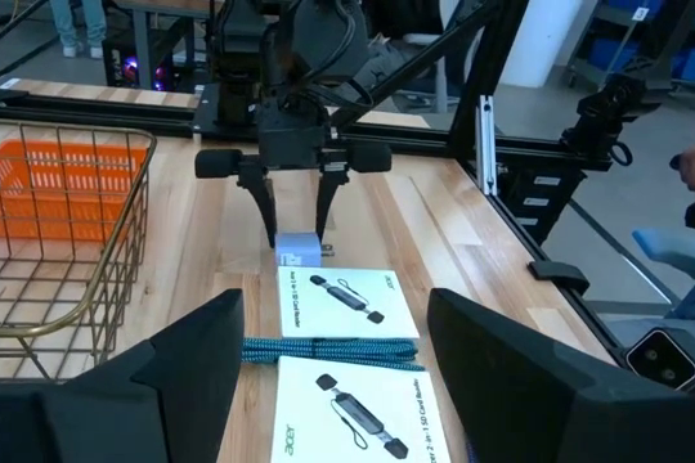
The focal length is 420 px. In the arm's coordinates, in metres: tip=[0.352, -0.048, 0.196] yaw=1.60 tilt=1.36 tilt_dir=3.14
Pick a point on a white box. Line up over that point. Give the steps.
White box: pixel (332, 394)
Spot straight below the gripper: below the picture
Gap right in the picture ≈ 0.033 m
Gap up in the picture ≈ 0.107 m
Picture right, in the arm's axes = (cos(yaw), sin(yaw)) = (cos(1.60), sin(1.60)) = (-0.029, 1.000)
Picture up, in the arm's axes = (-sin(yaw), cos(yaw)) = (-1.000, -0.029)
Move = gap right * picture right + gap up * picture up = 0.033 * (-0.029, 1.000) + 0.107 * (-1.000, -0.029) = (-0.108, 0.030) m
New position = tip + move = (0.352, -0.048) + (-0.108, 0.030) = (0.244, -0.018) m
Distance to move = sqrt((-0.108)^2 + 0.030^2) = 0.112 m
Lined up before moving (within 0.02 m)? 0.112 >= 0.02, so no
